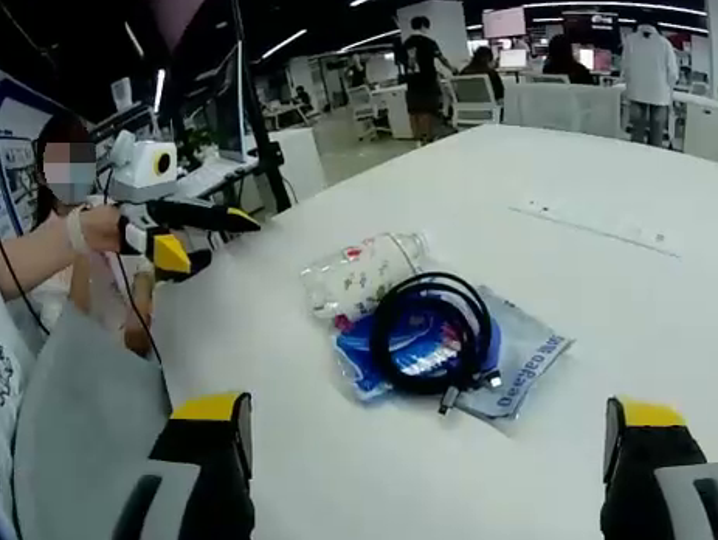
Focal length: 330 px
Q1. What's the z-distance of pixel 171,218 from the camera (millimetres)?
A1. It's roughly 342 millimetres from the lens.

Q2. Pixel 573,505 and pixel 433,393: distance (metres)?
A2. It comes to 0.145 metres.

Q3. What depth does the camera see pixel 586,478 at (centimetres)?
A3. About 15.3 centimetres from the camera.

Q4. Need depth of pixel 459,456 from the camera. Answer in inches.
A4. Around 8.2 inches.

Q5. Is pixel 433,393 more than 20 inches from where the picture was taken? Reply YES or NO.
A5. NO.

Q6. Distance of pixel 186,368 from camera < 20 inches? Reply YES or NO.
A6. YES.

